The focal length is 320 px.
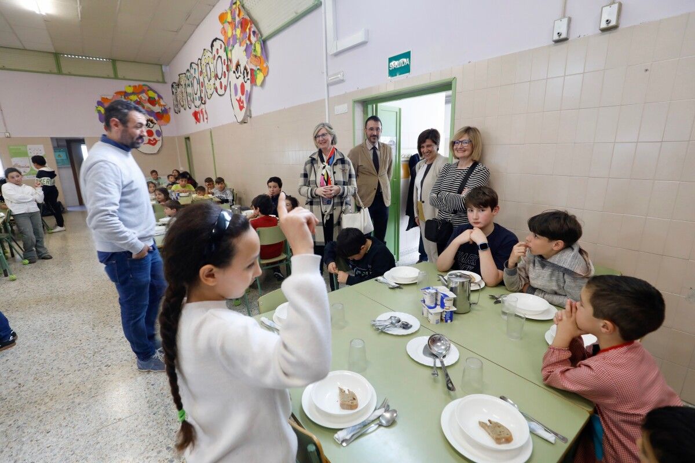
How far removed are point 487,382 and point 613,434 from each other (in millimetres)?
358

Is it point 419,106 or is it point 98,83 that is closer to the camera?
point 419,106

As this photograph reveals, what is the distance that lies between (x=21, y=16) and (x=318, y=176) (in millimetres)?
7355

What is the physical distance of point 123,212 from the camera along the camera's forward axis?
1.88m

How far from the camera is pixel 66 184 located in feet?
32.4

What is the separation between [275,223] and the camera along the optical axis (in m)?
3.37

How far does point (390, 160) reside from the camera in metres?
3.76

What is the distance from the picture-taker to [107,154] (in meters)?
1.78

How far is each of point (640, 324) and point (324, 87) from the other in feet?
12.6

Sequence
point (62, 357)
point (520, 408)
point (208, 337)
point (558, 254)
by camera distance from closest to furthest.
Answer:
point (208, 337) < point (520, 408) < point (558, 254) < point (62, 357)

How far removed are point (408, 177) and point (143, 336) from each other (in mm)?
3526

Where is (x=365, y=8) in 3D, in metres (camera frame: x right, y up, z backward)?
(0.19, 2.28, -3.24)

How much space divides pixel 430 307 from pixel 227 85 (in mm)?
6316

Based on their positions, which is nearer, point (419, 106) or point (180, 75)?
point (419, 106)

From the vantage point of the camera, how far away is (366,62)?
338cm

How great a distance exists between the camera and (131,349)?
8.16 ft

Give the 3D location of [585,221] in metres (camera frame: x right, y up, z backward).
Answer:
(1.61, 0.06, -2.14)

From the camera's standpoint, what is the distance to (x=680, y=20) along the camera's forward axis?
1.64 meters

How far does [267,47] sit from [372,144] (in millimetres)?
2662

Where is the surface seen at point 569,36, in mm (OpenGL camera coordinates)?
(1402, 1234, -1999)

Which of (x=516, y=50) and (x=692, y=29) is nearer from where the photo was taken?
(x=692, y=29)

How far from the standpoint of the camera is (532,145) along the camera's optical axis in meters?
2.29

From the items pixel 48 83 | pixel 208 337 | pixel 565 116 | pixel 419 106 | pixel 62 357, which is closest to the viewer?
pixel 208 337
